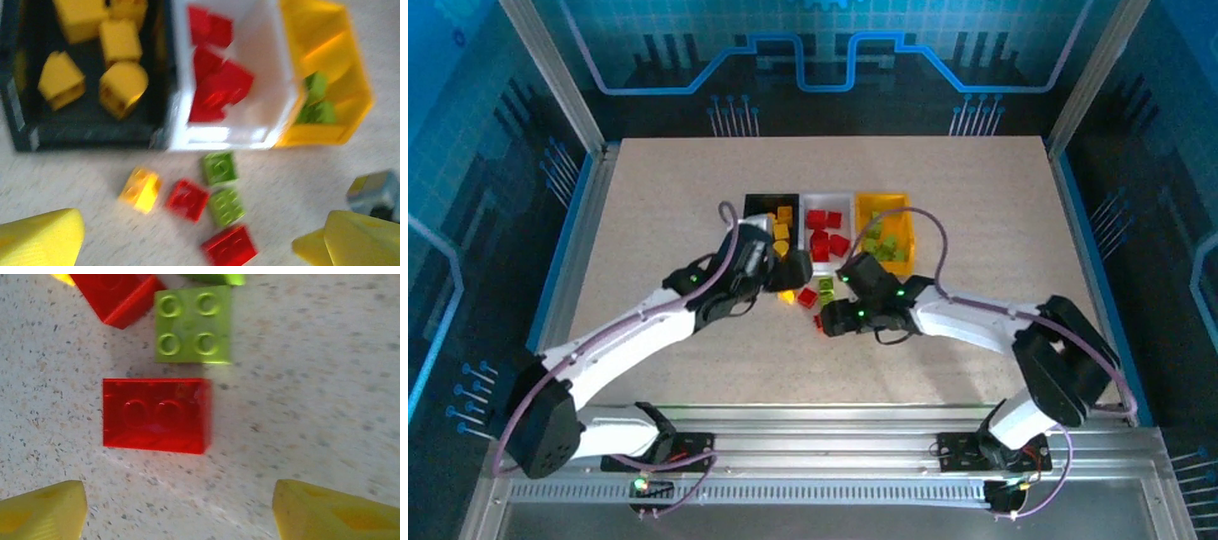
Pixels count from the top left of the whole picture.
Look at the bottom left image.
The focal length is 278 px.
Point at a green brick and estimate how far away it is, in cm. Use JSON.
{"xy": [194, 324], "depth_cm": 11.5}
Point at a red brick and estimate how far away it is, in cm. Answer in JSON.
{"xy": [156, 415], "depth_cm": 12.2}
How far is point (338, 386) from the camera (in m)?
0.118
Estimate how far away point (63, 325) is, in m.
0.160
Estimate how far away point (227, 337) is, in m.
0.114
